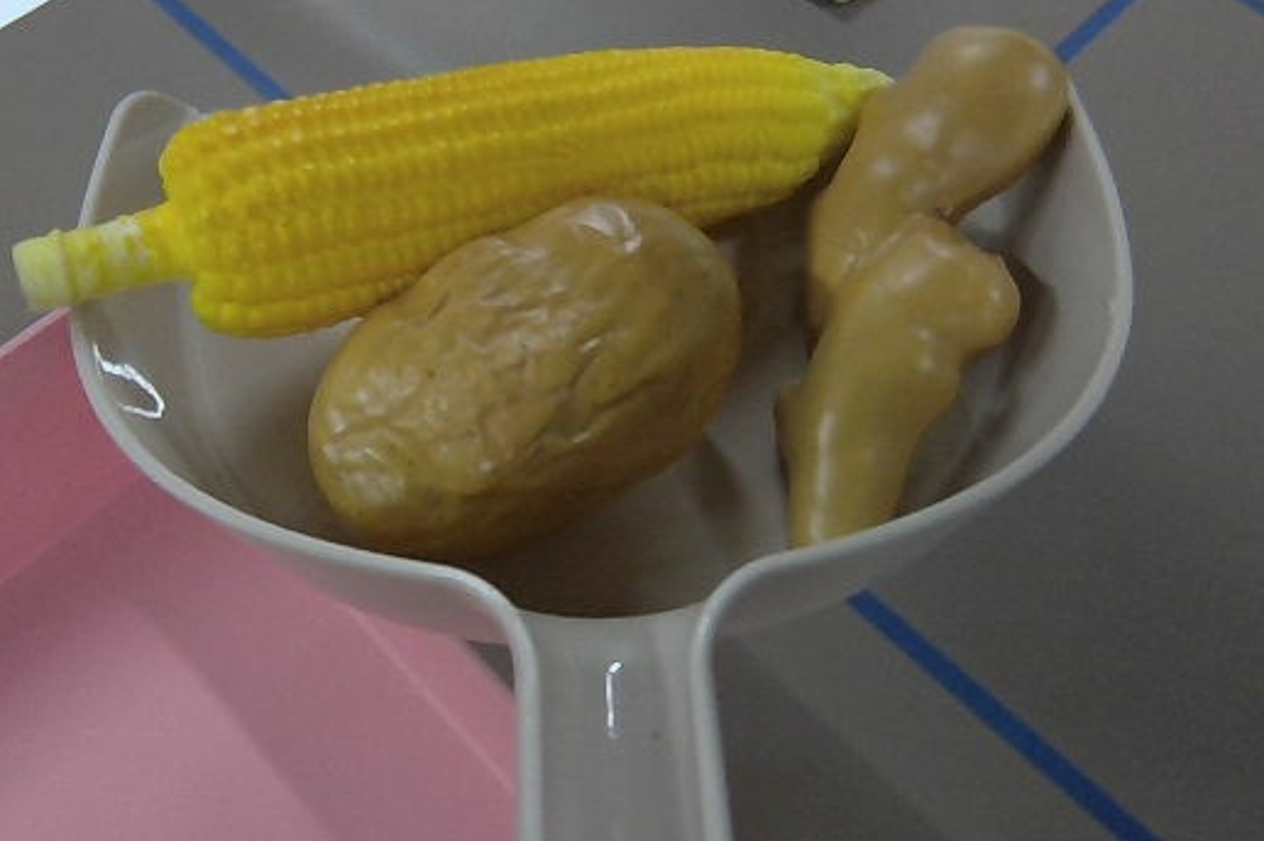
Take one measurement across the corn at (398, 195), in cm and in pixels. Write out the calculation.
True size ≈ 16.3 cm
Endpoints: (15, 265), (857, 112)
Apparent size = √((857 - 15)² + (265 - 112)²) = 856 px
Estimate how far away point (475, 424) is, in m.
0.182
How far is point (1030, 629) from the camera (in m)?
0.426
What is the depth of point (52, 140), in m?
0.555
